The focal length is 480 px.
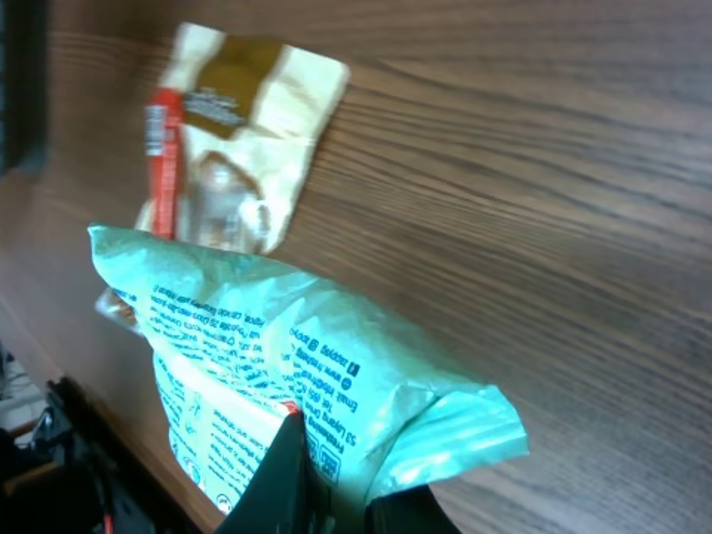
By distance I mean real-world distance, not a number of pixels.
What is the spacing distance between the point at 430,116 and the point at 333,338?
168 millimetres

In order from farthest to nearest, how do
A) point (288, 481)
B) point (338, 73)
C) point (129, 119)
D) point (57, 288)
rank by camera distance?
point (57, 288) > point (129, 119) > point (338, 73) > point (288, 481)

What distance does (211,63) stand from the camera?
0.303 metres

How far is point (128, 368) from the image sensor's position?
441 millimetres

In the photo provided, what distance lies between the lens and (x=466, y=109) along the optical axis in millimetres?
213

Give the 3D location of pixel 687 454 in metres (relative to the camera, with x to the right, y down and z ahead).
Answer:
(0.119, 0.068, 0.174)

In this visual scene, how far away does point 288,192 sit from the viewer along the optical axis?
27.5cm

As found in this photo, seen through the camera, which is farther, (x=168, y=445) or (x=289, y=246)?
(x=168, y=445)

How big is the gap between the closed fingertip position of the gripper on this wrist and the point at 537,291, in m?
0.134

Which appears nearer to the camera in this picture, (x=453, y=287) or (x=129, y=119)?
(x=453, y=287)

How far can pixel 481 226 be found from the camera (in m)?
0.215

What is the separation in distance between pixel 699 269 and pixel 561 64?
0.298 feet

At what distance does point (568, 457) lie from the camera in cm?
20.0

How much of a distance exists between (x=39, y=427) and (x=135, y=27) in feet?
1.399

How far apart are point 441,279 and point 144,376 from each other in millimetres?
313

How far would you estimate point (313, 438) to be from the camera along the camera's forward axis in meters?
0.081

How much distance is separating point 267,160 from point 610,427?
0.207 metres

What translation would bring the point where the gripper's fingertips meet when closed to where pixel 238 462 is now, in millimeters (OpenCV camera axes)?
(-24, 9, 12)

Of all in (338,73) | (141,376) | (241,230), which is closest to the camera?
(338,73)

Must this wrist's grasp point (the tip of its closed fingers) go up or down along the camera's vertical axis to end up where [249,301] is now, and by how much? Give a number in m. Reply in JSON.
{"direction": "up", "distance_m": 0.027}

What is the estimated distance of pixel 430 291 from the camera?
23.3 cm

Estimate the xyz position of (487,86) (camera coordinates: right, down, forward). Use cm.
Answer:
(5.6, -7.7, 20.7)

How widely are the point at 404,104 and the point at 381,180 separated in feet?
0.125

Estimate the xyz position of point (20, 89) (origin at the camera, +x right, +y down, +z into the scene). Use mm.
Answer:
(-341, -180, 476)

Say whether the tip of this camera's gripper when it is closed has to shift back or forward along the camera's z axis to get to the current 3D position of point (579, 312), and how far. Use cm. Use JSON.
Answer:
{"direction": "forward", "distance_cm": 9.7}

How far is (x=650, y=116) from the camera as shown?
6.74 inches

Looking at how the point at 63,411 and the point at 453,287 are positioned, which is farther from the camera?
the point at 63,411
